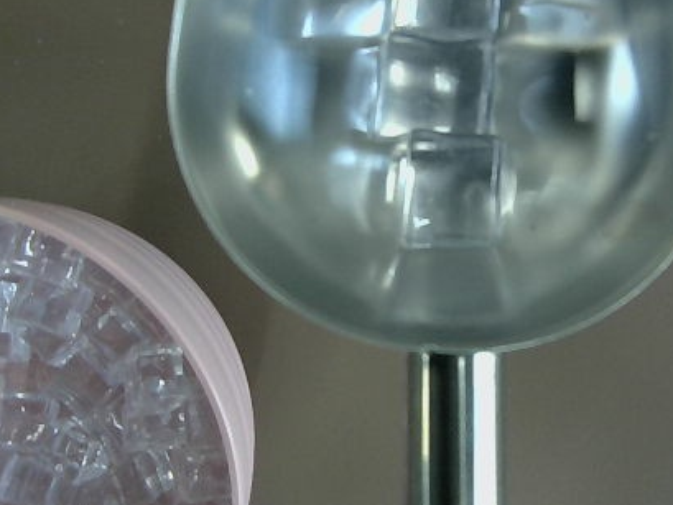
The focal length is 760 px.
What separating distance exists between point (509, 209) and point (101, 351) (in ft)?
0.74

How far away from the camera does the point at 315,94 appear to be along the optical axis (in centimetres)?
13.7

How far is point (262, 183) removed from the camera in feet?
0.44

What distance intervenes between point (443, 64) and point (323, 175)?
0.094 feet

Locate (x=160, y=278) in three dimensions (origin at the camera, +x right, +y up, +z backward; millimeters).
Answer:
(-61, -9, -271)

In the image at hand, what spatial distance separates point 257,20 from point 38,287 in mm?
192

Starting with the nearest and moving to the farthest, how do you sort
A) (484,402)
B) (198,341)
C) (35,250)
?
(484,402)
(198,341)
(35,250)

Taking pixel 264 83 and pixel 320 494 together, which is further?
pixel 320 494

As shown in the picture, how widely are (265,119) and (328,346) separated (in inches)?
8.75

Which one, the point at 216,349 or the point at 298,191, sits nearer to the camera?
the point at 298,191

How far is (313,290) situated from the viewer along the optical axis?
0.13m

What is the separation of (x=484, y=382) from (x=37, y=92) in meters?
0.29

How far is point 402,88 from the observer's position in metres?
0.13

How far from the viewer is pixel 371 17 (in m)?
0.14

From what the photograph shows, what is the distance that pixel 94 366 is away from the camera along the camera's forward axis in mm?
314

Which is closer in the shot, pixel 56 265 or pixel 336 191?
pixel 336 191

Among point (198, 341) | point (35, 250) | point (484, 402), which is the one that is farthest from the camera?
point (35, 250)

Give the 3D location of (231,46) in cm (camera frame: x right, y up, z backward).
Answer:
(-1.9, 3.7, -13.8)

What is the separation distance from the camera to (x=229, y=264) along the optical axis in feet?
1.15

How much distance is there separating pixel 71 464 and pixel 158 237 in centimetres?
10.3

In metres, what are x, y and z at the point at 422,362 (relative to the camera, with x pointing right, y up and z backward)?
(0.014, -0.017, -0.120)

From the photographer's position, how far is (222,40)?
5.43 inches

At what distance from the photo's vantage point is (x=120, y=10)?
0.33 metres
